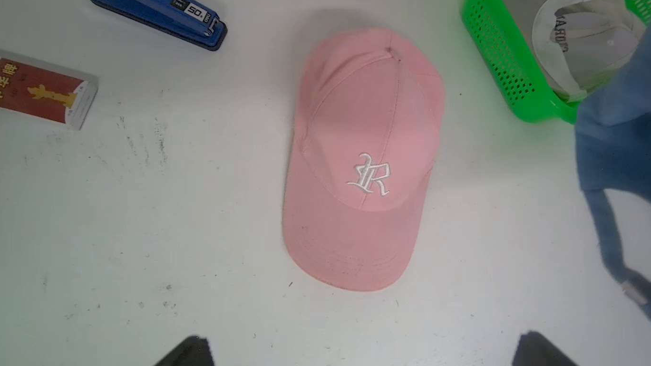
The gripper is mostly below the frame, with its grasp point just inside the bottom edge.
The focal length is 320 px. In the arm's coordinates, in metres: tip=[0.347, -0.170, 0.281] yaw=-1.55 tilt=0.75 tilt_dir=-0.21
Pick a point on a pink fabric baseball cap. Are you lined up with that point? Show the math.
Pink fabric baseball cap: pixel (369, 110)
Spot straight below the gripper: (314, 282)
Offset right in the image ≈ 0.038 m
Offset up in the image ≈ 0.146 m
Image right, in the arm's axes = (cos(yaw), sin(yaw)) = (cos(-1.55), sin(-1.55)) = (0.021, -1.000)
Image up, in the arm's axes = (-sin(yaw), cos(yaw)) = (1.000, 0.021)
Move = offset right * image right + offset up * image up = 0.038 * (0.021, -1.000) + 0.146 * (1.000, 0.021) = (0.147, -0.035) m
Goal = tip + move = (0.347, -0.170) + (0.147, -0.035) = (0.494, -0.205) m
Distance to move = sqrt(0.147^2 + (-0.035)^2) = 0.151 m
Lined up (within 0.02 m)? 0.151 >= 0.02, so no
